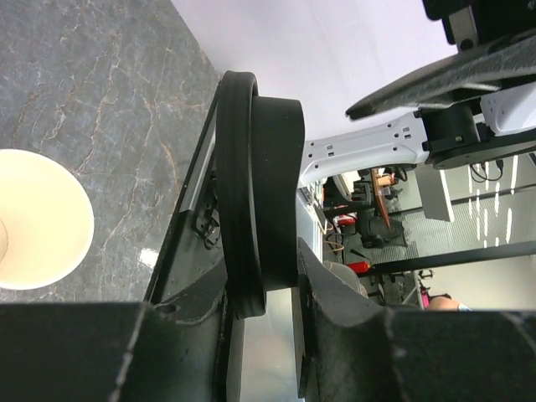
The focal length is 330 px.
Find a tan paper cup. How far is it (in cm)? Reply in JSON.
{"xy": [47, 226], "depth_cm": 24.7}
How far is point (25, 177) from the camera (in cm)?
21.9
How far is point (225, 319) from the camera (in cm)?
8.6
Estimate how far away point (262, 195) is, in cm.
9.4
